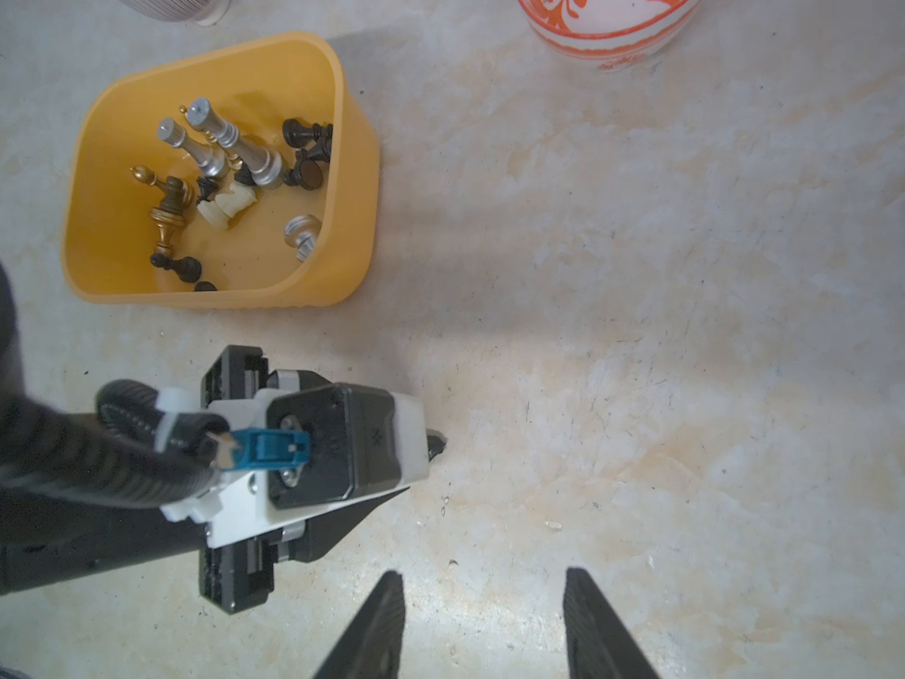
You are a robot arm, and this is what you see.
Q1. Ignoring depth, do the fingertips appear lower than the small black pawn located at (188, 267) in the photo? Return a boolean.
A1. true

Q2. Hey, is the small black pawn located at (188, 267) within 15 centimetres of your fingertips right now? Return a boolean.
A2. false

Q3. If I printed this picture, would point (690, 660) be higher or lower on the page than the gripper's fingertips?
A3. lower

